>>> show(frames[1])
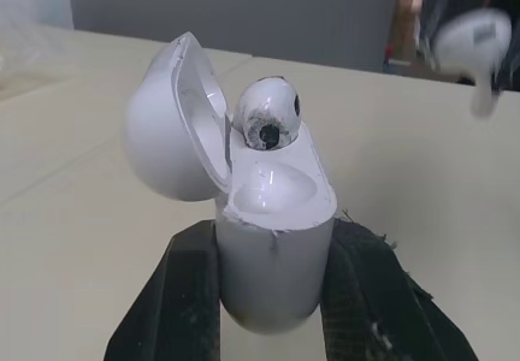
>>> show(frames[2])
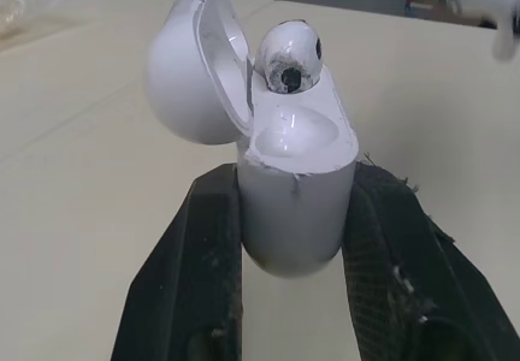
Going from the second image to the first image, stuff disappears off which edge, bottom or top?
bottom
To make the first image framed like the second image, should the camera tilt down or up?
down
